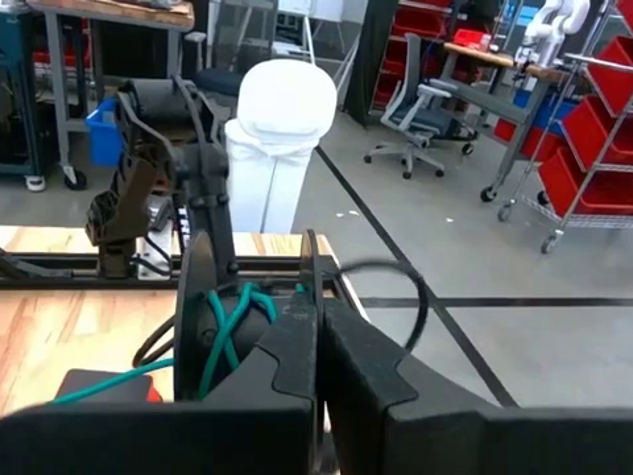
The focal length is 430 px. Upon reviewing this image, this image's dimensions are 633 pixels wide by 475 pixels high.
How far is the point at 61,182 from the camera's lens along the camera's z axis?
230.9cm

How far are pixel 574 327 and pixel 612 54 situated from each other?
1560mm

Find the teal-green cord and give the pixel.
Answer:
[227, 327]

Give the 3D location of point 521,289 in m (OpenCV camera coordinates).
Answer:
(1.095, 0.281, 2.388)

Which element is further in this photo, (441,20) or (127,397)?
(441,20)

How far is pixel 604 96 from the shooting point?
2557 millimetres

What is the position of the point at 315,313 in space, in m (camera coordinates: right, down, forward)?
(0.000, 0.017, 0.093)

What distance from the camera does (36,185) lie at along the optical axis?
2181 mm

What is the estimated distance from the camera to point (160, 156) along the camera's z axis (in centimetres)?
36.9

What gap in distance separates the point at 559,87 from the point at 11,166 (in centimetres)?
336.9

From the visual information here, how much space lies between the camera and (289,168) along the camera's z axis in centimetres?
202.9

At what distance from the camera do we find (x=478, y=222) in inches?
119.75

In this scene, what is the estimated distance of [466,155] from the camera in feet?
14.35

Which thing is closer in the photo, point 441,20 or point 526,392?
point 526,392

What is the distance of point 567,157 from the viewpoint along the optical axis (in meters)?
2.85

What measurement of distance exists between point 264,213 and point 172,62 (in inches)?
35.67

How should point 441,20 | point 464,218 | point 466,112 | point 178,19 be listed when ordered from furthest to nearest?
point 441,20, point 466,112, point 464,218, point 178,19

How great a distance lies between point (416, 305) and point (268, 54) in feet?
8.14
